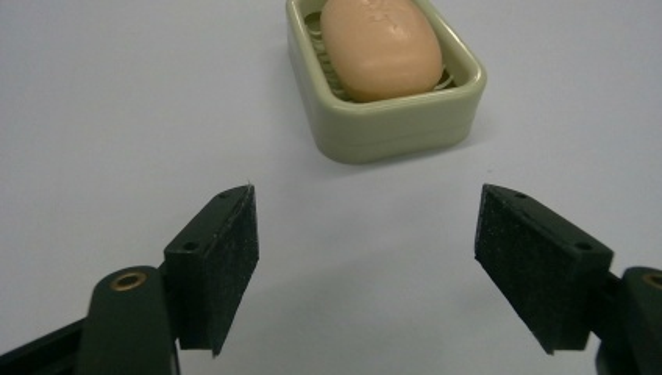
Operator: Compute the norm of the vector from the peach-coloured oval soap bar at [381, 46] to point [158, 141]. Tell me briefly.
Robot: Just about 12.7 centimetres.
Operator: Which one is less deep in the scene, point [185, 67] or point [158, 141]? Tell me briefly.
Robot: Should be point [158, 141].
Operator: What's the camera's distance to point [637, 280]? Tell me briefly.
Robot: Roughly 6.2 centimetres from the viewpoint.
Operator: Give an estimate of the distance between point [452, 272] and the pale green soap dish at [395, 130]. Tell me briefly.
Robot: They're about 6.8 centimetres apart.
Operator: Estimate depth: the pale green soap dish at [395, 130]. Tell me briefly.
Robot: 16.0 centimetres, roughly.
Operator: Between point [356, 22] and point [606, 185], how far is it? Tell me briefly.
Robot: Roughly 14.5 centimetres.
